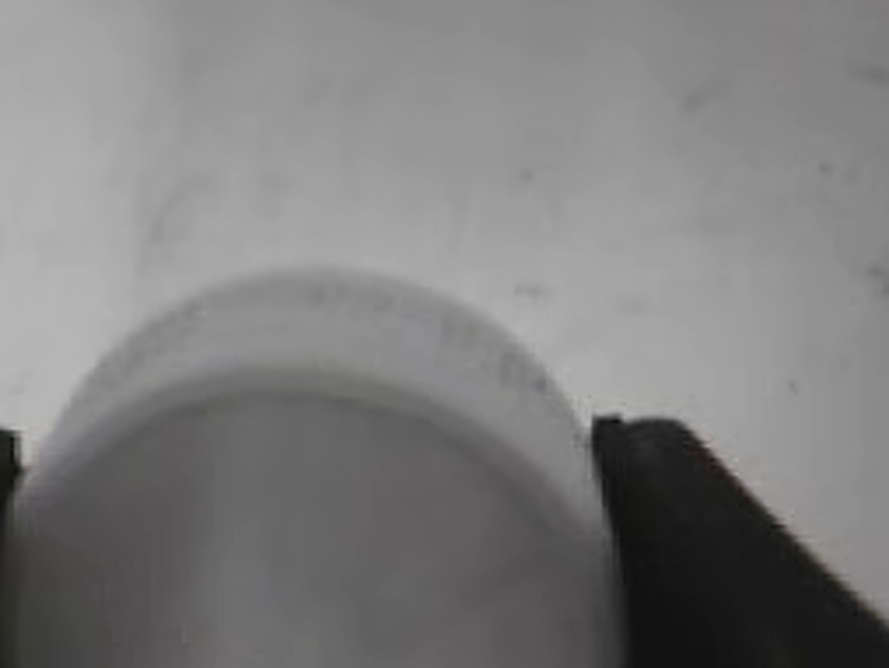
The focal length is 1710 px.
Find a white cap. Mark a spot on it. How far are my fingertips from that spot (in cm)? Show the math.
Where the fingertips would meet: at (309, 551), depth ≈ 12.1 cm
White cap: at (309, 599), depth ≈ 10.6 cm
Forward = object depth − fingertip depth = 10.6 − 12.1 = -1.5 cm
Right of the fingertips ≈ 0.0 cm
Down from the fingertips ≈ 0.0 cm
Total distance = √(forward² + right² + down²) = √((-1.5)² + 0.0² + 0.0²) = 1.5 cm
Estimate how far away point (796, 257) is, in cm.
15.6
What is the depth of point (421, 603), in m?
0.105
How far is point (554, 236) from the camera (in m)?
0.159
